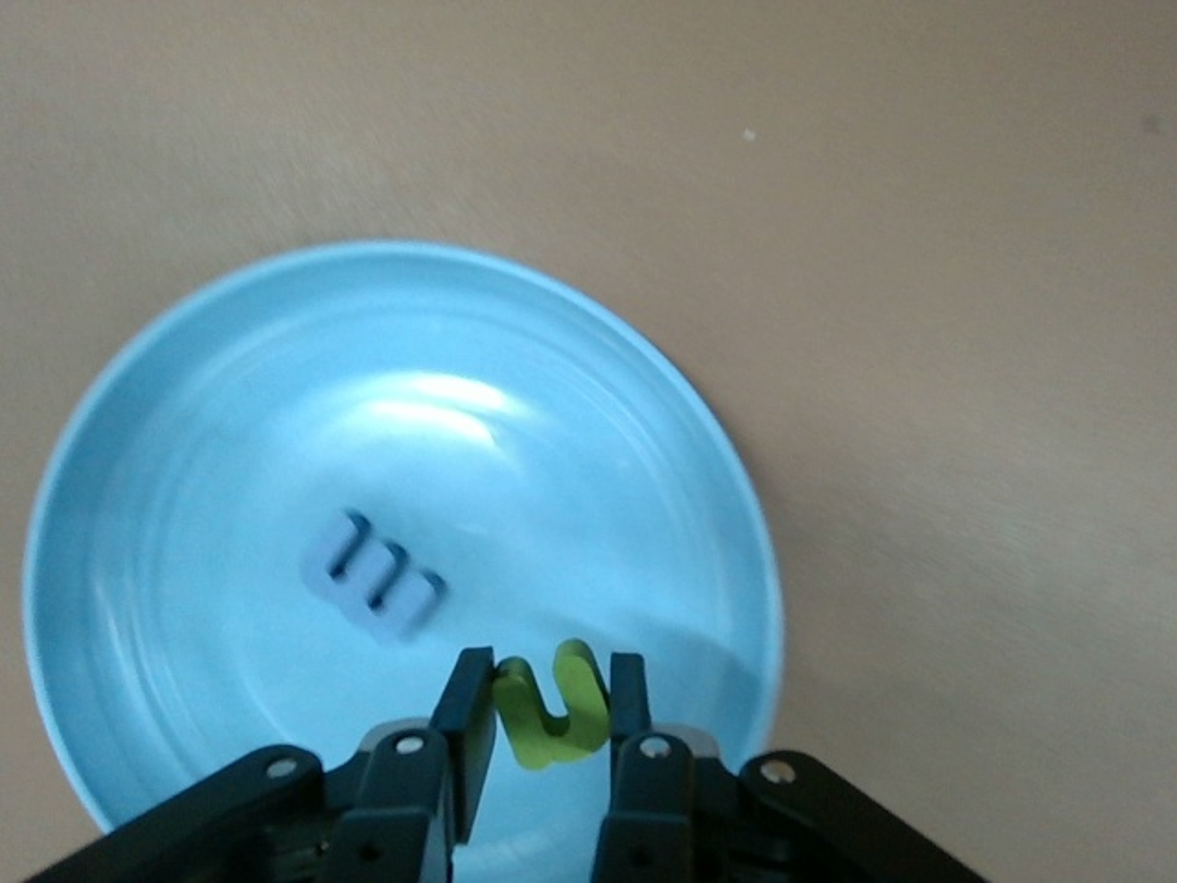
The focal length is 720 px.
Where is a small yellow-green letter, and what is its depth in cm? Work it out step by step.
Location: (547, 720)
Edge pixels: (502, 721), (605, 691)
Size in the image = sqrt((605 - 502)^2 + (721 - 691)^2) = 107 px
Physical size: about 2.3 cm
Depth = focal length * physical size / size in the image = 720 * 2.3 / 107 = 15.5 cm
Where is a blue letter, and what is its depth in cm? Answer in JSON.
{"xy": [374, 582], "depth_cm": 20.0}
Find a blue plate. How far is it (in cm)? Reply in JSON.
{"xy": [552, 458], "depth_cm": 20.0}
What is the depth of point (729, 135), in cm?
19.9
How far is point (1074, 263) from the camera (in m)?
0.20
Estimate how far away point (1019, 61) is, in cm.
19.5
